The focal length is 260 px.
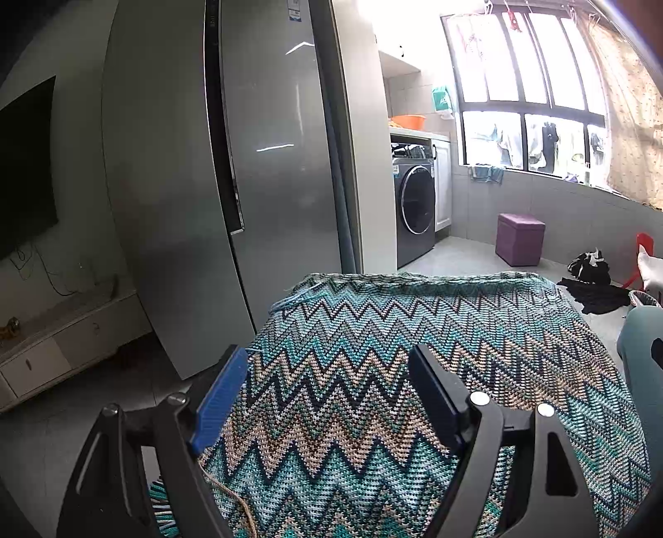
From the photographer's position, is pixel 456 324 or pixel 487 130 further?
pixel 487 130

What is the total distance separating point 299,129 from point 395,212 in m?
0.730

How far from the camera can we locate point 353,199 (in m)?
1.157

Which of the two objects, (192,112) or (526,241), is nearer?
(192,112)

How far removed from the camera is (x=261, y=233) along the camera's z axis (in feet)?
3.098

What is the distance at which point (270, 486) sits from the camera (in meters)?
0.177

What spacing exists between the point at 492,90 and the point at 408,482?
2.618 metres

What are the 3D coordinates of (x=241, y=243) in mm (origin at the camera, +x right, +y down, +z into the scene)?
(-321, -132, 903)

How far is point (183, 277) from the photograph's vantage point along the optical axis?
0.792m

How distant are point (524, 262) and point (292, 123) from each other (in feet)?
5.887

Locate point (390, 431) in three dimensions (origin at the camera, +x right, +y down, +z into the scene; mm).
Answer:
(65, 159, 227)

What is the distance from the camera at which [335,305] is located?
0.462m

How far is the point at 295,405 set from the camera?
0.271m

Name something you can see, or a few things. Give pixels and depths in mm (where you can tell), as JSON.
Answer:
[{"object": "teal zigzag cloth", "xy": [373, 386], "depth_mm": 286}, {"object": "TV stand", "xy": [62, 344]}, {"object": "steel fridge", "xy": [249, 186], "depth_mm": 856}]

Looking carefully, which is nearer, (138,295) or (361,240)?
(138,295)

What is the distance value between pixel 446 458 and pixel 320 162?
1.094m

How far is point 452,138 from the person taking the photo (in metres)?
1.840

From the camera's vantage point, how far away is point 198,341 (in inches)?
34.90
